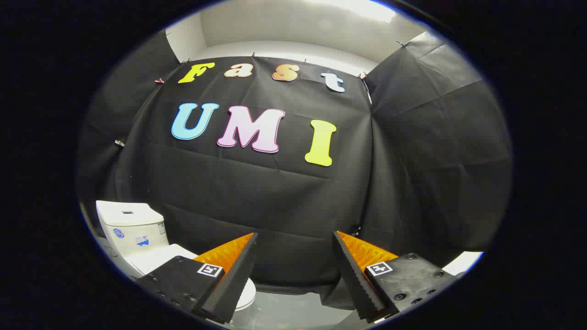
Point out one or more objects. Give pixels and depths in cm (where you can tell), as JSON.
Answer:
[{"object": "toilet lid", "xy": [158, 257]}, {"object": "floor", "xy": [285, 311]}, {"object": "black cloth wall", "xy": [275, 197], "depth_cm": 73.1}]

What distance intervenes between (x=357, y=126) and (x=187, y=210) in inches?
46.38

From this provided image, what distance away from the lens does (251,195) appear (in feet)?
2.343

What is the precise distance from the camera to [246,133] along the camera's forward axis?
76.6 centimetres

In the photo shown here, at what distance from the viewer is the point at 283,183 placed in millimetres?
750

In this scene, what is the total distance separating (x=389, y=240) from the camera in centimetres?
59.1

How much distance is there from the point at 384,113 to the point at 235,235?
4.002ft

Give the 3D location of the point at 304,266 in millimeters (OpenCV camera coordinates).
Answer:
(43, 624, 687)

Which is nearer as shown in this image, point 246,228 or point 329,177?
point 246,228

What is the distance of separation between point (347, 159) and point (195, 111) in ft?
3.384

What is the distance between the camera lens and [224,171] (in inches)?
28.03

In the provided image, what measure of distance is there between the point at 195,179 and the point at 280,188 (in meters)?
0.469

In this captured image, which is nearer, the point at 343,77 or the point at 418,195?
the point at 418,195

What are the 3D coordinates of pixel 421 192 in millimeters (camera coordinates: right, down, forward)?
(582, 114, 521)

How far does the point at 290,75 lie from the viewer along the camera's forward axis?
91.4 cm

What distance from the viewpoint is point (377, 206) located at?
726mm

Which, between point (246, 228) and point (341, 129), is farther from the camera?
point (341, 129)

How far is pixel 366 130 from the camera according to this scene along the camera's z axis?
2.888ft
